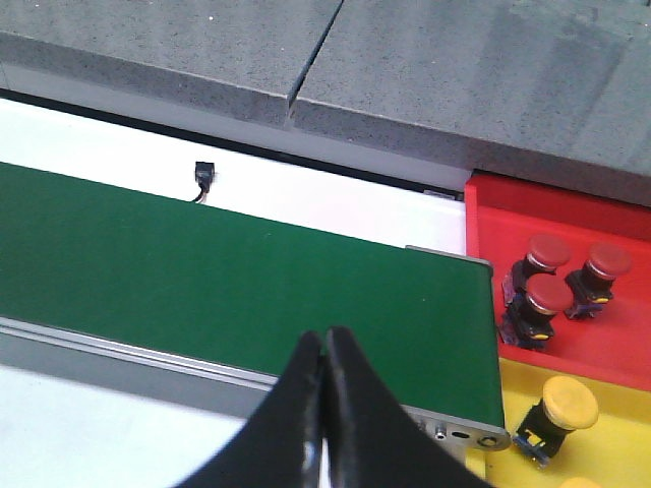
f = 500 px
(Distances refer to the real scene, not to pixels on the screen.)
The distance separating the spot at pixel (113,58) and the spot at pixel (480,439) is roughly 20.5 in.
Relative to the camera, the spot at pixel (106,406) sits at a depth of 14.9 in.
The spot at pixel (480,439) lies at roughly 13.3 in from the camera.
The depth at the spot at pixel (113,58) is 22.0 in.
